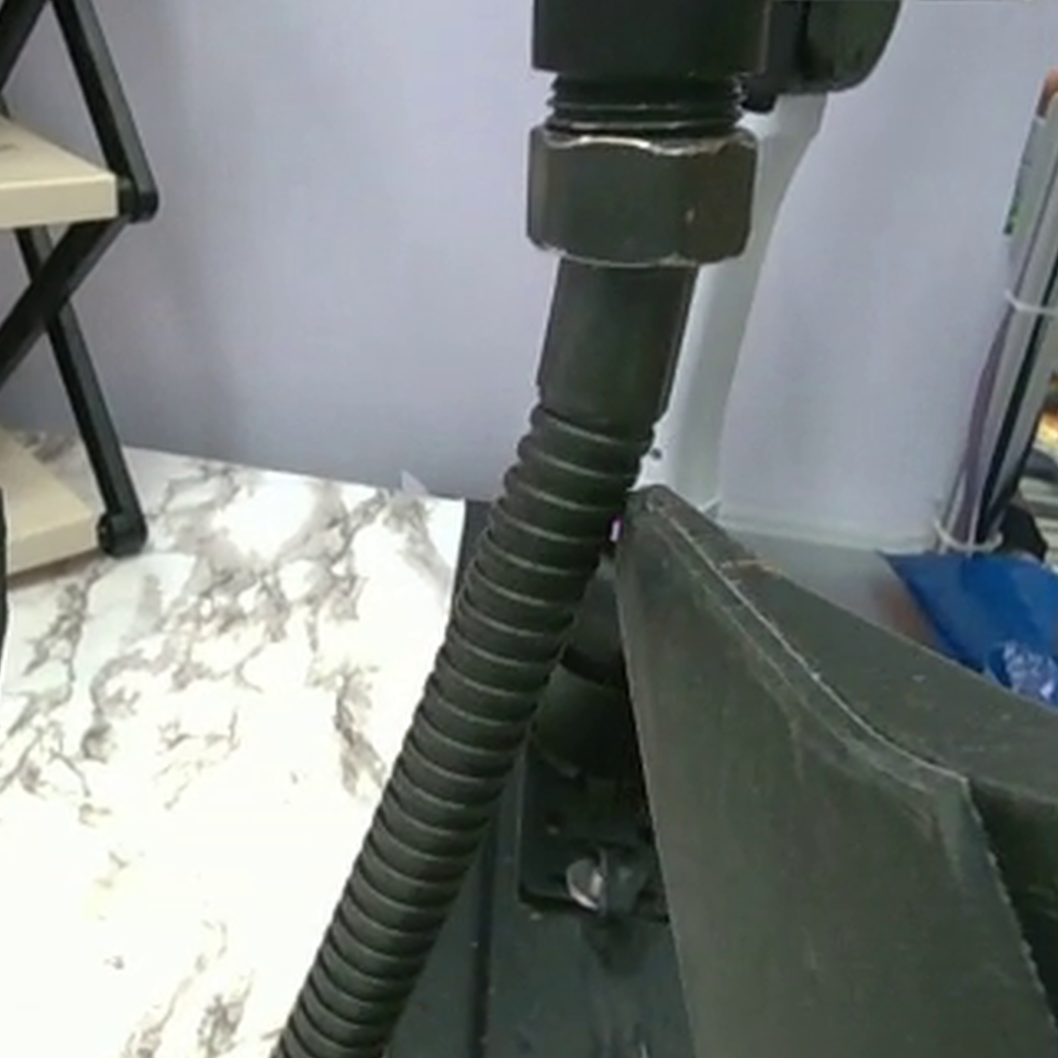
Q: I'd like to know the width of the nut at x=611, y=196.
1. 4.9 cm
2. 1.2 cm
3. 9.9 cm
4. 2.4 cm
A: 2. 1.2 cm
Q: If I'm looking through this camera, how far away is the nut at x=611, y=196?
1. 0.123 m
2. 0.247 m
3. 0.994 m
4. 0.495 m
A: 1. 0.123 m
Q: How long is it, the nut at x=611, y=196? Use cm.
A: 2.1 cm.
